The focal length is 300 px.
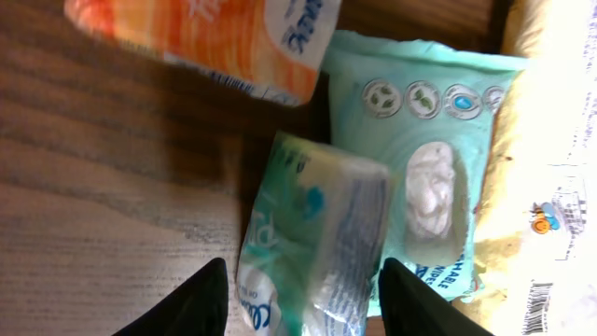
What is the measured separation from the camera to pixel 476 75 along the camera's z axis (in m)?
0.11

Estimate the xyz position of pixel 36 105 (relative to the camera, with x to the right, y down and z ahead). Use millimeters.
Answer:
(-90, -21, 102)

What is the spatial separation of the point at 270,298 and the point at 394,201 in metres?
0.05

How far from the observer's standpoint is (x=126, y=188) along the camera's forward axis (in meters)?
0.12

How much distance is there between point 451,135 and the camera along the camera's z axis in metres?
0.10

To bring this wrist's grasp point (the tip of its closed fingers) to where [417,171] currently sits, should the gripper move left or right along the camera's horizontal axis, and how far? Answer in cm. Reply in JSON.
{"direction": "right", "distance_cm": 4.1}

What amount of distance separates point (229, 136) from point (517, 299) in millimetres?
145

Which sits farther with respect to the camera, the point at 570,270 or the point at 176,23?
the point at 570,270

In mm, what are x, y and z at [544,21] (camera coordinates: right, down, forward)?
(94, -57, 116)

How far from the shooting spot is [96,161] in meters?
0.11

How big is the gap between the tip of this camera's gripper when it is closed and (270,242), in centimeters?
1.7

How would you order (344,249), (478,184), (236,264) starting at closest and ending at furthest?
(344,249)
(478,184)
(236,264)

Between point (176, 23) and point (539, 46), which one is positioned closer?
point (176, 23)

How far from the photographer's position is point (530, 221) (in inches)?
5.16

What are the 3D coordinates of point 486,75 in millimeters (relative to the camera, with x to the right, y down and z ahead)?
(70, -35, 113)

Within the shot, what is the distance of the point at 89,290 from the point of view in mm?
118

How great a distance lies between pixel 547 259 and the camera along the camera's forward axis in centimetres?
13.5

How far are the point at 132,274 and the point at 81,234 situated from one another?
0.081 ft

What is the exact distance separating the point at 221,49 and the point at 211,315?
0.08 metres

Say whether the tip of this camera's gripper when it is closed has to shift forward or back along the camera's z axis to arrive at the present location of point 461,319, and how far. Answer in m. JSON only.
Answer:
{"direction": "back", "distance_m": 0.035}

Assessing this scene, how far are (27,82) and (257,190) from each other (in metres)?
0.09

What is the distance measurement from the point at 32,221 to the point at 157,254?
0.144 feet

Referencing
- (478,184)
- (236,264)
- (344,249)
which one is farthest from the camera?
(236,264)

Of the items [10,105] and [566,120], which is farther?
[566,120]

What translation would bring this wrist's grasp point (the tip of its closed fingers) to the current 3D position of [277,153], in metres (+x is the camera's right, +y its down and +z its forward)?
(-0.008, -0.039, 0.021)

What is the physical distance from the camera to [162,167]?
11.7 cm

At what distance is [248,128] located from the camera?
4.86 inches
